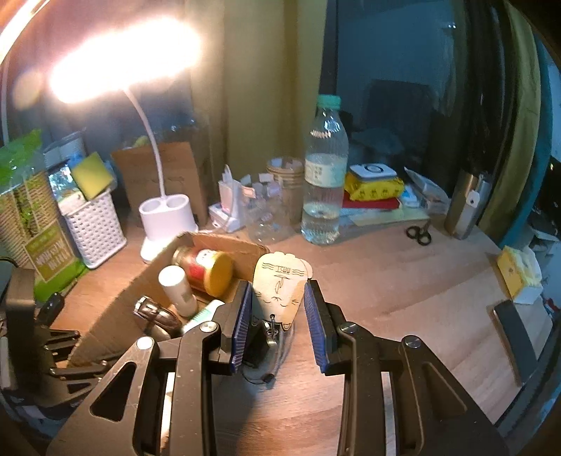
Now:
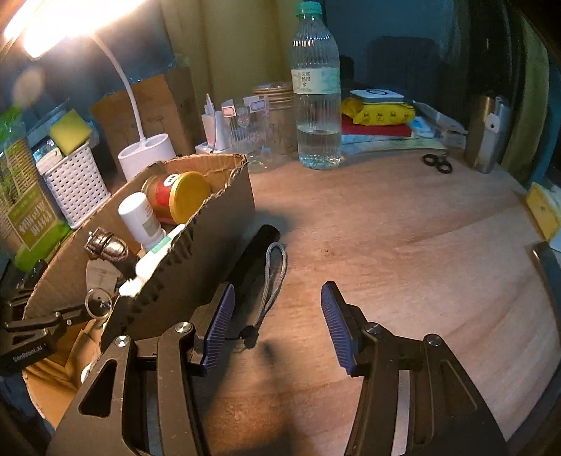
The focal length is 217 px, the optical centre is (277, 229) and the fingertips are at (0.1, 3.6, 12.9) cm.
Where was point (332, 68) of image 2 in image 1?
[340, 161]
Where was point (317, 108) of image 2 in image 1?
[323, 194]
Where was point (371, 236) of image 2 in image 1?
[356, 308]
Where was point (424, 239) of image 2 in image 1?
[397, 310]
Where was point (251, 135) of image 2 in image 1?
[266, 215]
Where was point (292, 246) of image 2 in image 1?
[297, 316]
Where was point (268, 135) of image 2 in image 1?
[279, 213]
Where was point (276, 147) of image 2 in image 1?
[282, 220]
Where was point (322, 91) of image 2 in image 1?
[330, 185]
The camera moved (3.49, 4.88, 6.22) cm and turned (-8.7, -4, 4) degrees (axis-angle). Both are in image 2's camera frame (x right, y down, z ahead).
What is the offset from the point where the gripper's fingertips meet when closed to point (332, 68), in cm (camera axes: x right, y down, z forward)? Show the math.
In image 1: (340, 161)
Lens distortion: too large to triangulate
Depth by eye ~ 19.4 cm
Right of the camera ~ 6.4 cm
Down from the camera ~ -18.6 cm
From the fingertips = (right, down, depth) - fingertips = (6.4, -18.6, 19.4) - (0.1, 3.6, 12.9) = (6.3, -22.2, 6.5) cm
Would the fingertips close on that exact spot? no
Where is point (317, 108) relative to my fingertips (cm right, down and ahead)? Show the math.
In image 1: (323, 194)
Lens distortion: too large to triangulate
Depth by eye ~ 23.1 cm
Right of the camera ~ 4.9 cm
Down from the camera ~ -14.6 cm
From the fingertips = (right, down, depth) - fingertips = (4.9, -14.6, 23.1) - (0.1, 3.6, 12.9) = (4.8, -18.2, 10.2) cm
Would the fingertips close on that exact spot? no
